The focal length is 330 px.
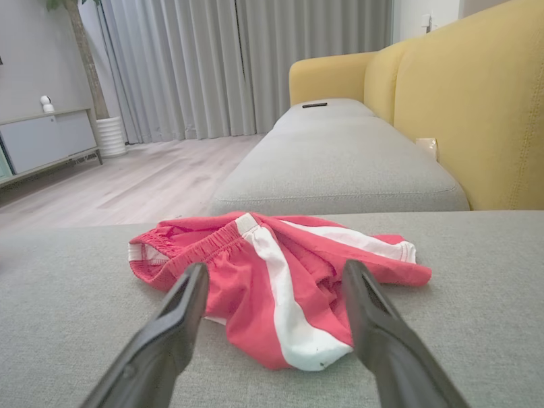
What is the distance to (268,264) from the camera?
0.24 meters

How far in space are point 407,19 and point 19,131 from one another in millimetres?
2955

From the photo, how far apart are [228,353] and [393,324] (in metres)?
0.19

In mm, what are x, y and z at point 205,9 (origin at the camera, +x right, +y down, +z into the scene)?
(-687, -2003, 3671)

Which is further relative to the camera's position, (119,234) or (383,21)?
(383,21)

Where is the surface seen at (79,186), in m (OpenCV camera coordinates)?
(-1.423, -0.128, 2.468)

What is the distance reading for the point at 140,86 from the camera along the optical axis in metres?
4.04

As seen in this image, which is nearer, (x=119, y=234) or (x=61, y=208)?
(x=119, y=234)

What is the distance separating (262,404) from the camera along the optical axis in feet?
0.64

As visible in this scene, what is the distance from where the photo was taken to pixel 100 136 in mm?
3336

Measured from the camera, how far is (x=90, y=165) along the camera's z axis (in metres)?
3.15

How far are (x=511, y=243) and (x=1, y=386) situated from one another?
48.9 cm

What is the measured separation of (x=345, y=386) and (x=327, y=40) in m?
3.90

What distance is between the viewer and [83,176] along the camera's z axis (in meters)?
2.77

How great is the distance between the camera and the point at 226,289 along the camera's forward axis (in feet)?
0.73

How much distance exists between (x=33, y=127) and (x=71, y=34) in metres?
1.54

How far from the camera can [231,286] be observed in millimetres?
225

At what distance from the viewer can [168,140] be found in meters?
4.22

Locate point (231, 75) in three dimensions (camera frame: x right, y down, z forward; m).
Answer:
(-0.449, -1.402, 3.853)

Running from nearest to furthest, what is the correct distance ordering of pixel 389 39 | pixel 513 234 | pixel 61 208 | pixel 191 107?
pixel 513 234
pixel 61 208
pixel 389 39
pixel 191 107

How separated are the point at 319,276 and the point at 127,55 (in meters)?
4.41

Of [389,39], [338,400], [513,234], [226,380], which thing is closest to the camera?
[338,400]

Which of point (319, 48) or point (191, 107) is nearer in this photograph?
point (319, 48)
